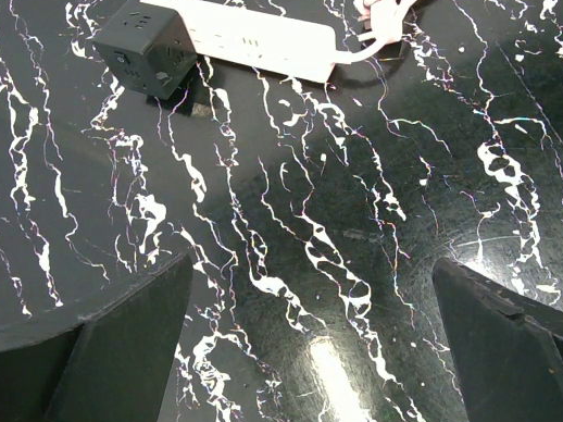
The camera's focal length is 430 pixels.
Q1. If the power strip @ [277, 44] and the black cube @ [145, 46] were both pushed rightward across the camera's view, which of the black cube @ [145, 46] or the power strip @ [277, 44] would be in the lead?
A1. The power strip.

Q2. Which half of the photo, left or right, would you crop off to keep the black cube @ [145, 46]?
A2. Right.

